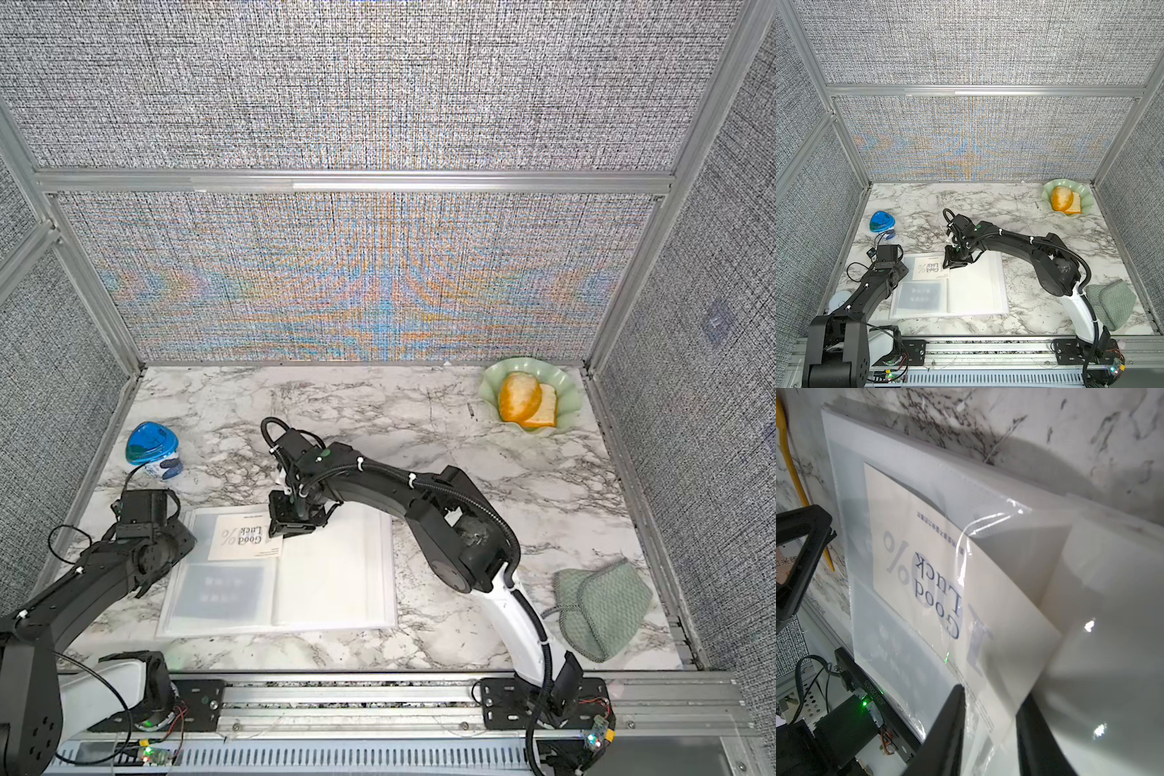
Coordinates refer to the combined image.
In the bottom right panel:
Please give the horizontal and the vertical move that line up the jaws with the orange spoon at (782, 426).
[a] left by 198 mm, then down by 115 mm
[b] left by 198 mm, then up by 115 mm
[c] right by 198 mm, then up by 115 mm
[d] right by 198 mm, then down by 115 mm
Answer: b
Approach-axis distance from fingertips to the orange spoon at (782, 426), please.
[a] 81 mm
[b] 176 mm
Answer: b
